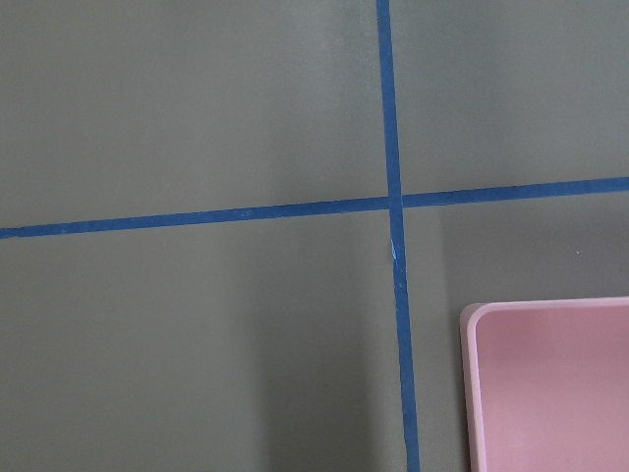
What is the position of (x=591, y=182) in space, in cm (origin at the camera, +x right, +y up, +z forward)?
(20.2, 3.8, 33.3)

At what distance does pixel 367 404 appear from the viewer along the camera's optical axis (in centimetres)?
35.0

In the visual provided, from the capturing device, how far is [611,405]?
0.319 meters

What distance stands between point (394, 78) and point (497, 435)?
0.281 m

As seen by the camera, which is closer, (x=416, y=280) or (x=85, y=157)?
(x=416, y=280)

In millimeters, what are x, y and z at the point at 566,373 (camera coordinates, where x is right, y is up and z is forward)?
(180, -99, 325)

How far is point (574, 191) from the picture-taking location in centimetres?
33.5

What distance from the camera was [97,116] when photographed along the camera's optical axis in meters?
0.405

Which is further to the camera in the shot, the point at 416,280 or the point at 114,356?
the point at 114,356

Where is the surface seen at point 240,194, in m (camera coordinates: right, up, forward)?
(-0.063, 0.034, 0.378)

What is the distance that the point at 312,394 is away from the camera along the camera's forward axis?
1.175ft

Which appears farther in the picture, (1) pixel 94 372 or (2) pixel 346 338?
(1) pixel 94 372

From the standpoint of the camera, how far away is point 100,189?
1.312 ft

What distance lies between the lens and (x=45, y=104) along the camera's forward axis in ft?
1.359

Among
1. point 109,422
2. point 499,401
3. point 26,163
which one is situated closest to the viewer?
point 499,401

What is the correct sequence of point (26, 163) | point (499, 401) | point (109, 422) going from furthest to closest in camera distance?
1. point (26, 163)
2. point (109, 422)
3. point (499, 401)

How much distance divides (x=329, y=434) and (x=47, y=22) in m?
0.443

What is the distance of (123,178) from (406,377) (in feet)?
0.948

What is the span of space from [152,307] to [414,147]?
0.253 meters

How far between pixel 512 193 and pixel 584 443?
7.31 inches

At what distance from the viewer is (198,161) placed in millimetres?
386

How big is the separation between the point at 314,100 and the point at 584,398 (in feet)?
0.986

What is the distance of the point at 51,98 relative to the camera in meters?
0.414
